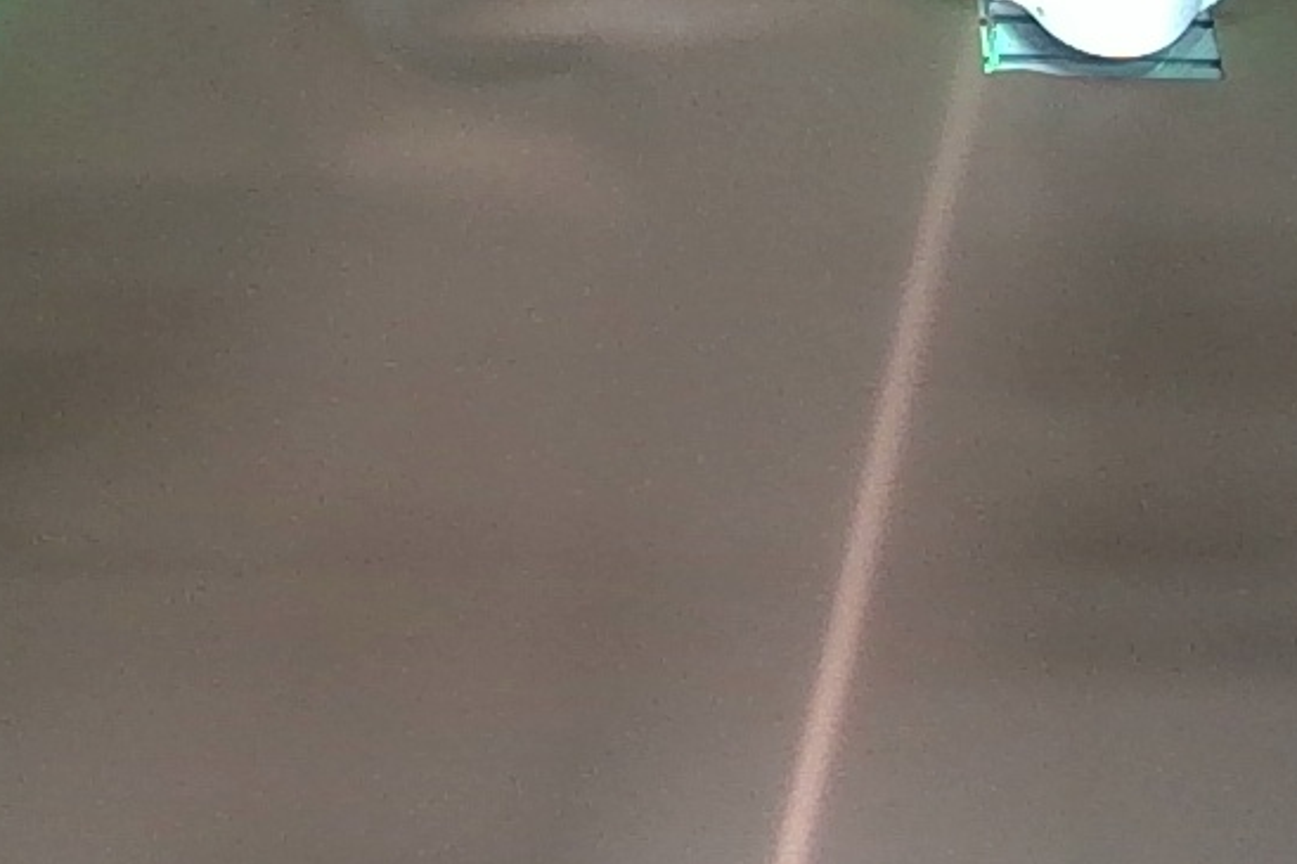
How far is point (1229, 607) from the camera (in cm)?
109.8
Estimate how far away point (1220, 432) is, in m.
1.143
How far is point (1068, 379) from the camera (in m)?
1.155
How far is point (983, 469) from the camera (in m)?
1.130
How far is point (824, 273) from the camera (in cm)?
118.3
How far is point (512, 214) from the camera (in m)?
1.203
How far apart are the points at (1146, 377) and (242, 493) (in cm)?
68.0
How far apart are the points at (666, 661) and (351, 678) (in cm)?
22.2
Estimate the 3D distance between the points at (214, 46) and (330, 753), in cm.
59.3
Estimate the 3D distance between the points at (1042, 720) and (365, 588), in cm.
48.2
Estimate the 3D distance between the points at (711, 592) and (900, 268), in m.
0.307
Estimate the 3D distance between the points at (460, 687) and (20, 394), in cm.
40.0
